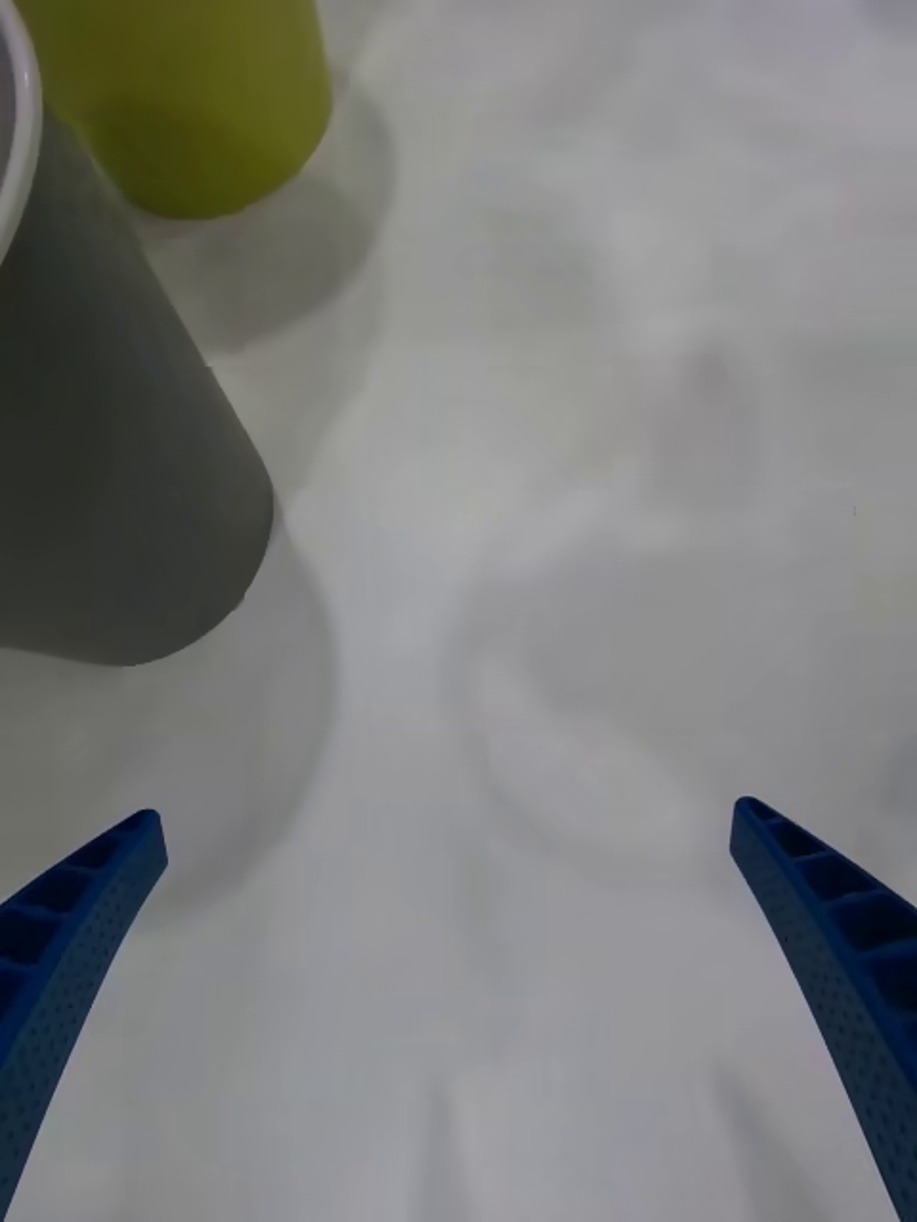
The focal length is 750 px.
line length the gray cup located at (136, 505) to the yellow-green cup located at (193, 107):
10.1 inches.
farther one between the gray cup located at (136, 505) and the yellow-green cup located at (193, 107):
The yellow-green cup.
